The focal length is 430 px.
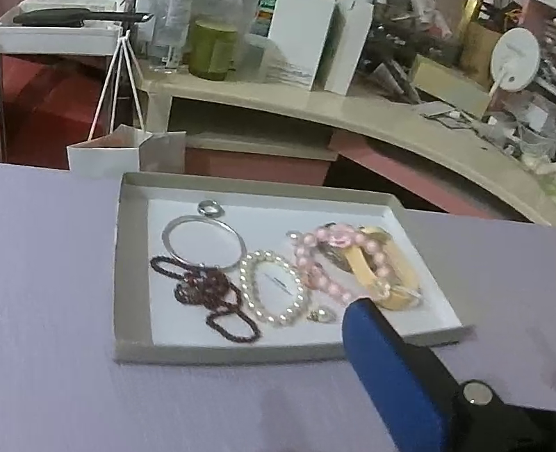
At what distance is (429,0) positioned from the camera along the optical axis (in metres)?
1.019

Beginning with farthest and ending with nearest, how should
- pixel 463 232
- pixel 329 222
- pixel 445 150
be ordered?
pixel 445 150
pixel 463 232
pixel 329 222

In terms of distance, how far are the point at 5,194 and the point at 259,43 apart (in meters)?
0.551

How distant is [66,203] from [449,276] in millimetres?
397

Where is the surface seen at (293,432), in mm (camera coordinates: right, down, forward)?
(17, 133, 255)

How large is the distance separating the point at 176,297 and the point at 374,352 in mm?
231

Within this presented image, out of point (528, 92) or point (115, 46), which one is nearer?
point (115, 46)

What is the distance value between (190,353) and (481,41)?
114.2cm

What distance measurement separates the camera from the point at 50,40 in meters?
0.514

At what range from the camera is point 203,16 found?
0.681 meters

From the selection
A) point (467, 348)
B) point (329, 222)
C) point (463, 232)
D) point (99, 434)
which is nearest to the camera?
point (99, 434)

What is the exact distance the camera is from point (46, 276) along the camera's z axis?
285mm

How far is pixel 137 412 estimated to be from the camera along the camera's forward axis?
0.232 metres

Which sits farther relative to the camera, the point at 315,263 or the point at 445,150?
the point at 445,150

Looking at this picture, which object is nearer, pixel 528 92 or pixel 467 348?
pixel 467 348

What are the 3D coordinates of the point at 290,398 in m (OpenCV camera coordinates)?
(0.014, 0.117, 0.275)

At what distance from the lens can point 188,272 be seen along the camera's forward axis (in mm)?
331

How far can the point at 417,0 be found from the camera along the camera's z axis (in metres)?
0.994

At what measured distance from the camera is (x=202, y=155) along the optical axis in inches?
29.75

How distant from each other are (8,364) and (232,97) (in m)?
0.567

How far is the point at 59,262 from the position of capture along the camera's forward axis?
299mm

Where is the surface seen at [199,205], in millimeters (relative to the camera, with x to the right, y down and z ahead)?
(-74, -20, 402)

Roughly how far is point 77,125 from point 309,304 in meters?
0.494
